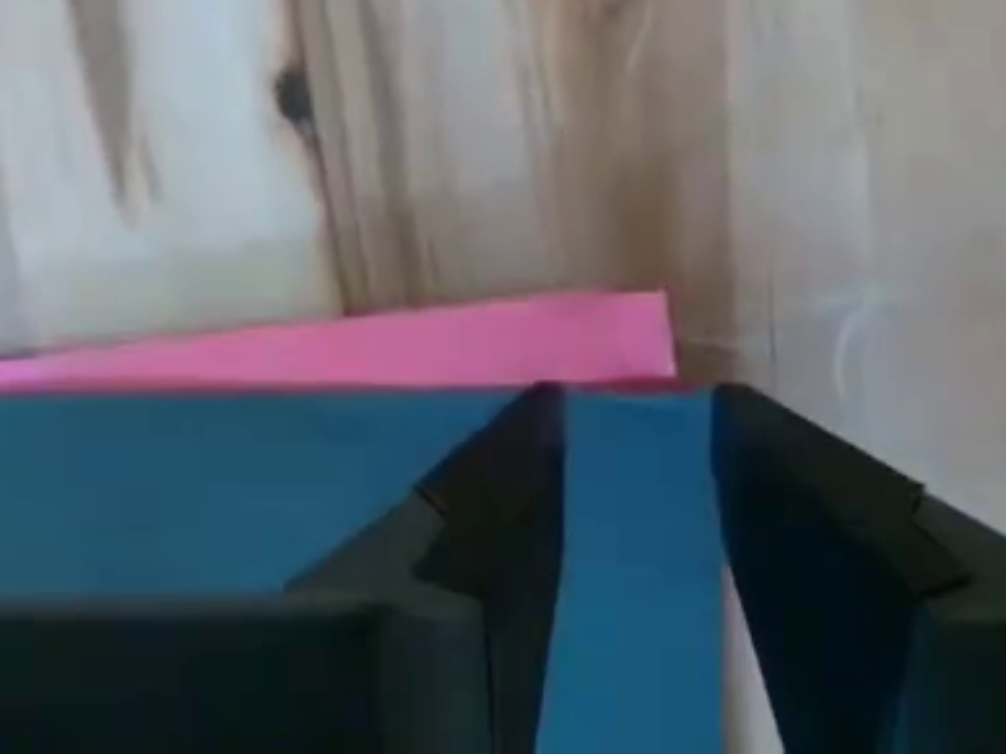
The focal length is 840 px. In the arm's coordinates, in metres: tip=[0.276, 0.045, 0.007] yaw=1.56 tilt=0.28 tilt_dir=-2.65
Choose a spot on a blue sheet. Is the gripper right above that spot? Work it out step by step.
Blue sheet: pixel (84, 497)
Where the gripper would land: (657, 401)
Gap right in the picture ≈ -0.091 m
Gap up in the picture ≈ -0.019 m
Picture right, in the arm's axes = (cos(yaw), sin(yaw)) = (cos(1.56), sin(1.56)) = (0.011, 1.000)
Picture up, in the arm's axes = (-sin(yaw), cos(yaw)) = (-1.000, 0.011)
Move = gap right × picture right + gap up × picture up = -0.091 × (0.011, 1.000) + (-0.019) × (-1.000, 0.011) = (0.018, -0.091) m
New position = tip + move = (0.276, 0.045) + (0.018, -0.091) = (0.294, -0.046) m
Length of the move = √(0.018² + (-0.091)²) = 0.093 m
Lined up (within 0.02 m)? 0.093 ≥ 0.02, so no
